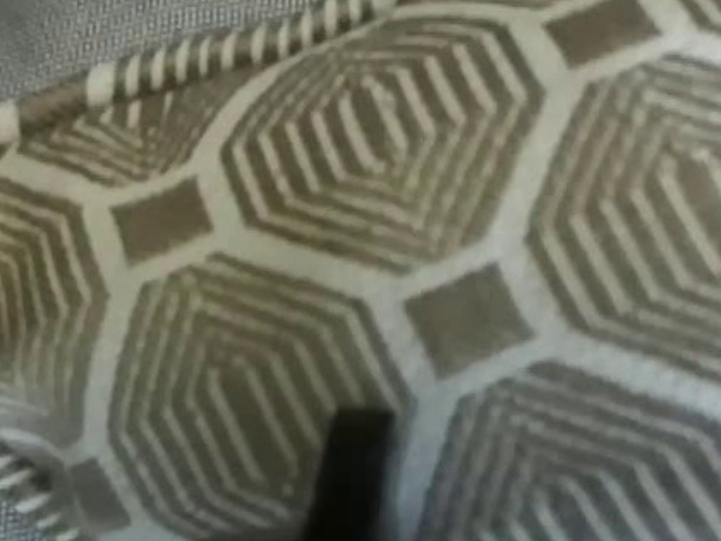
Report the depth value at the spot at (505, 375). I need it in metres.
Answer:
0.168
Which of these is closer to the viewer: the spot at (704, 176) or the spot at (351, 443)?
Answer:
spot at (351, 443)
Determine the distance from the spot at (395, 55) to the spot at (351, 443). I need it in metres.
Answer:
0.072
